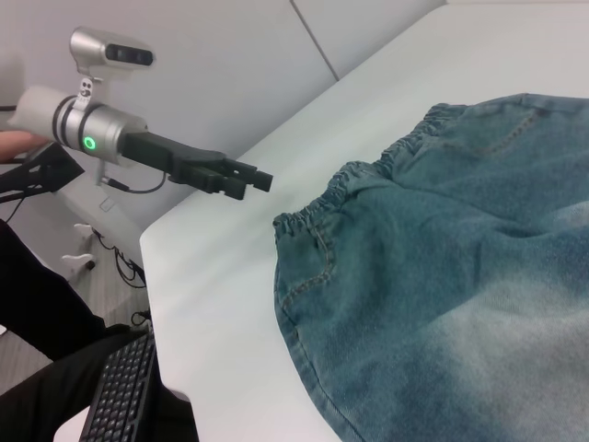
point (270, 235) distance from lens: 0.628 m
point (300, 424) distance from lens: 0.387 m
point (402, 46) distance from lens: 0.856 m
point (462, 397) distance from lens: 0.322 m
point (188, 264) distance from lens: 0.697 m
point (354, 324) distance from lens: 0.426 m
